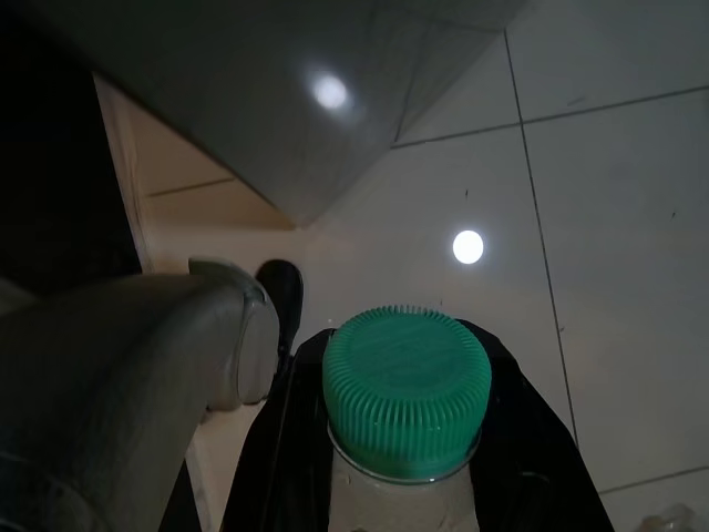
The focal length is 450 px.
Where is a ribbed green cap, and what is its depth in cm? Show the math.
Location: (404, 370)
Opposite edges: (407, 307), (407, 478)
Span in the image = 478 - 307 = 171 px
Real span ≈ 2.9 cm
Distance = focal length · real span / span in the image = 450 · 2.9 / 171 = 7.6 cm
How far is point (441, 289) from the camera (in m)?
0.647
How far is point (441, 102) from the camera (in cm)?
63.2
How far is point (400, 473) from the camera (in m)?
0.070
